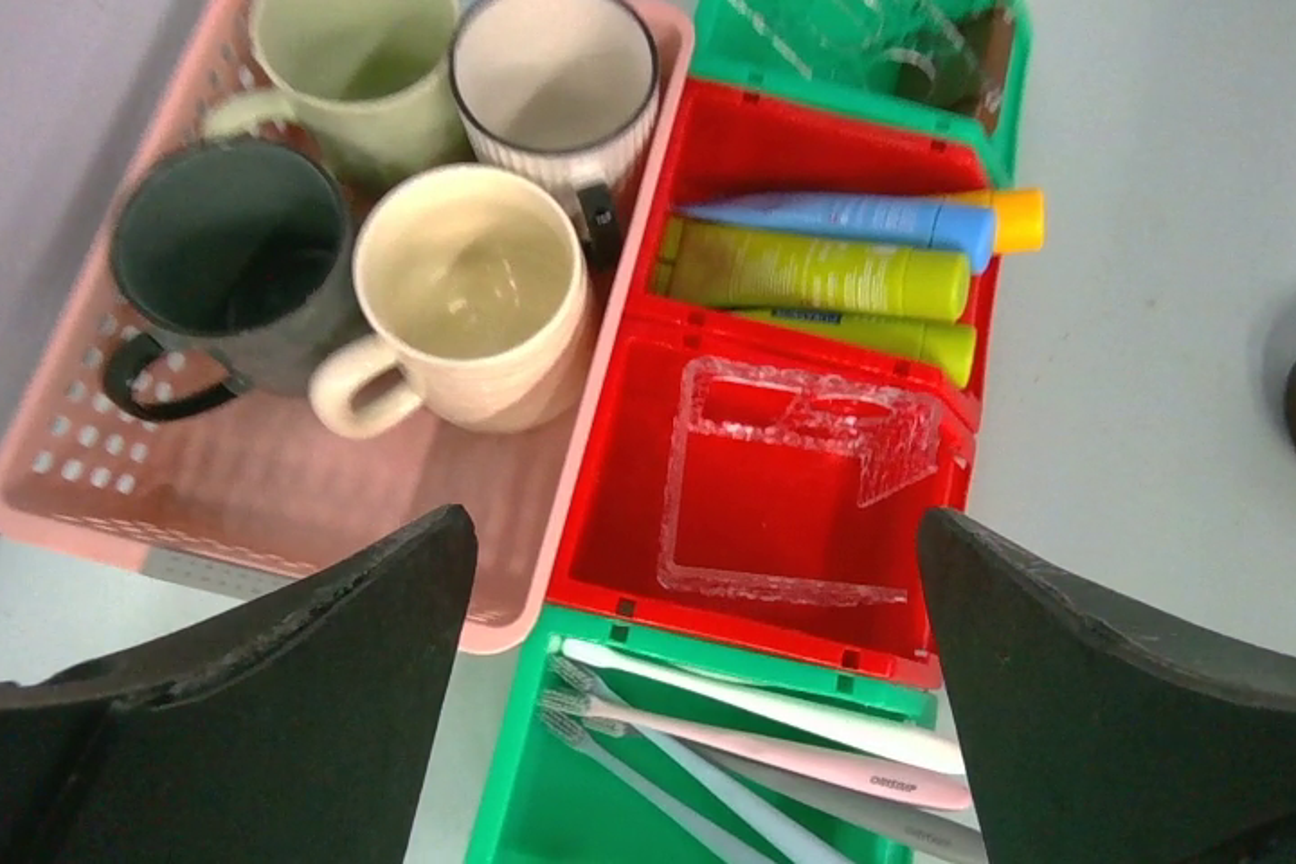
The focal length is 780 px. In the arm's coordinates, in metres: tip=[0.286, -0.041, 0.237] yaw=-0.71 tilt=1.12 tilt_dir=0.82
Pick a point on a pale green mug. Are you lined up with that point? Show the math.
Pale green mug: at (348, 53)
Where the gripper would land if lowered vertically: (660, 588)
Offset right in the picture: about -0.155 m
Offset up in the picture: about 0.251 m
Picture right, in the arm's axes = (cos(yaw), sin(yaw)) = (cos(-0.71), sin(-0.71)) = (0.758, -0.652)
Picture up, in the arm's axes = (-sin(yaw), cos(yaw)) = (0.652, 0.758)
Move = offset right * picture right + offset up * picture up = -0.155 * (0.758, -0.652) + 0.251 * (0.652, 0.758) = (0.046, 0.291) m
Goal = tip + move = (0.286, -0.041) + (0.046, 0.291) = (0.332, 0.250) m
Distance to move = sqrt(0.046^2 + 0.291^2) = 0.295 m
Lined up (within 0.02 m)? 0.295 >= 0.02, so no
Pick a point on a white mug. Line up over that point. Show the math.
White mug: at (553, 58)
Where the gripper would land if lowered vertically: (660, 588)
Offset right in the picture: about -0.053 m
Offset up in the picture: about 0.234 m
Picture right, in the arm's axes = (cos(yaw), sin(yaw)) = (cos(-0.71), sin(-0.71)) = (0.758, -0.652)
Picture up, in the arm's axes = (-sin(yaw), cos(yaw)) = (0.652, 0.758)
Move = offset right * picture right + offset up * picture up = -0.053 * (0.758, -0.652) + 0.234 * (0.652, 0.758) = (0.112, 0.212) m
Goal = tip + move = (0.286, -0.041) + (0.112, 0.212) = (0.398, 0.171) m
Distance to move = sqrt(0.112^2 + 0.212^2) = 0.240 m
Lined up already (within 0.02 m)? 0.240 >= 0.02, so no
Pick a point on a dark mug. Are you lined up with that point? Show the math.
Dark mug: at (236, 225)
Where the gripper would land if lowered vertically: (660, 588)
Offset right in the picture: about -0.197 m
Offset up in the picture: about 0.160 m
Picture right, in the arm's axes = (cos(yaw), sin(yaw)) = (cos(-0.71), sin(-0.71)) = (0.758, -0.652)
Picture up, in the arm's axes = (-sin(yaw), cos(yaw)) = (0.652, 0.758)
Move = offset right * picture right + offset up * picture up = -0.197 * (0.758, -0.652) + 0.160 * (0.652, 0.758) = (-0.045, 0.250) m
Goal = tip + move = (0.286, -0.041) + (-0.045, 0.250) = (0.241, 0.209) m
Distance to move = sqrt((-0.045)^2 + 0.250^2) = 0.254 m
Lined up (within 0.02 m)? 0.254 >= 0.02, so no
